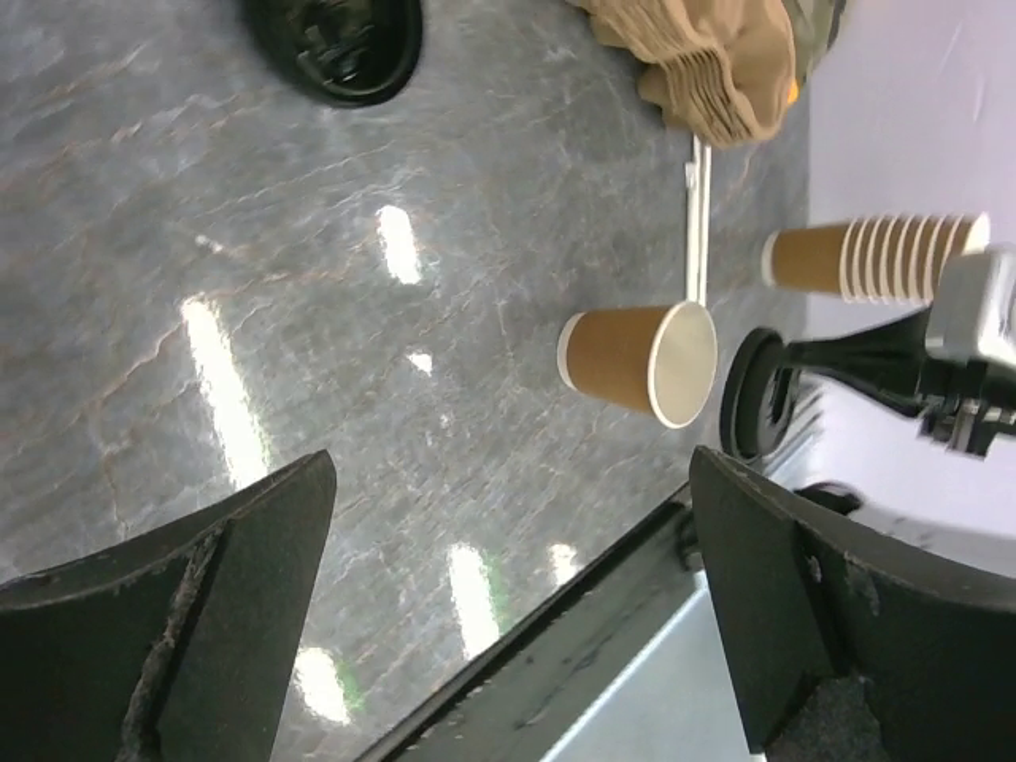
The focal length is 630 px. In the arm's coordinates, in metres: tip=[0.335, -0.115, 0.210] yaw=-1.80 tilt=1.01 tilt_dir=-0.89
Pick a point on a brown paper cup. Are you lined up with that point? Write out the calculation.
Brown paper cup: pixel (640, 357)
Spot straight below the gripper: (211, 379)
Gap right in the image ~ 0.239 m
Gap up in the image ~ -0.004 m
Image right, in the arm's axes = (cos(yaw), sin(yaw)) = (cos(-1.80), sin(-1.80)) = (-0.227, -0.974)
Image up, in the arm's axes = (-sin(yaw), cos(yaw)) = (0.974, -0.227)
Move = gap right * image right + gap up * image up = 0.239 * (-0.227, -0.974) + (-0.004) * (0.974, -0.227) = (-0.058, -0.232) m
Goal = tip + move = (0.335, -0.115) + (-0.058, -0.232) = (0.277, -0.347) m
Length of the move = sqrt((-0.058)**2 + (-0.232)**2) = 0.239 m
Lined up (within 0.02 m)? 0.239 >= 0.02, so no
